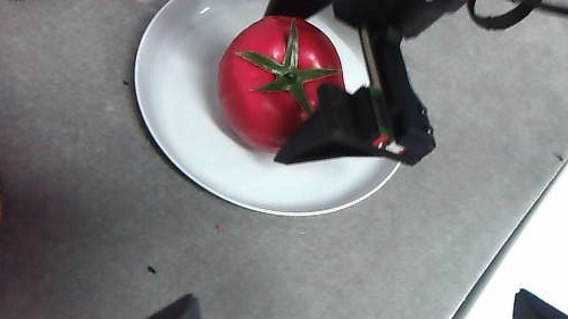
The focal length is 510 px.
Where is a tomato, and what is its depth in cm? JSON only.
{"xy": [275, 67], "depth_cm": 28.9}
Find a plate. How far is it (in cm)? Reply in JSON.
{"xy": [186, 39], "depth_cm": 34.8}
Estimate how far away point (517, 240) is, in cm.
38.2
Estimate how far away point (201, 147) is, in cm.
32.2
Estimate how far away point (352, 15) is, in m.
0.268
